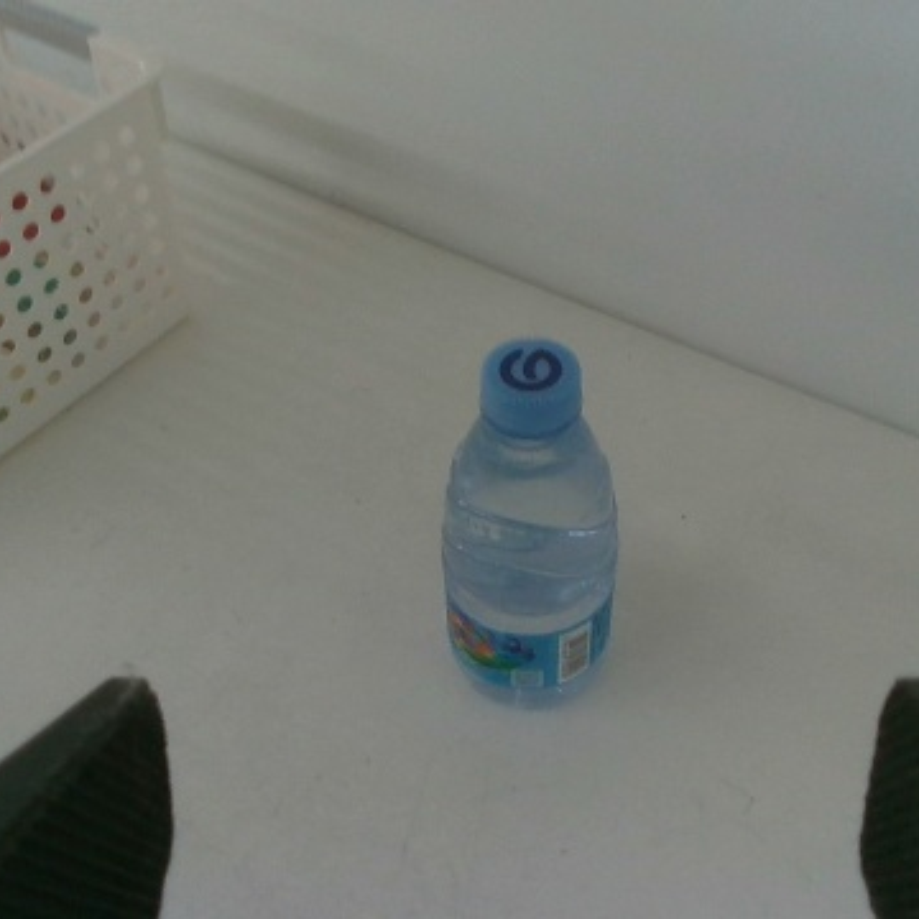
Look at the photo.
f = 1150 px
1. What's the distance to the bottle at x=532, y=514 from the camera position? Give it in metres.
0.37 metres
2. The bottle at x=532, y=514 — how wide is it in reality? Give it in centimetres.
6 centimetres
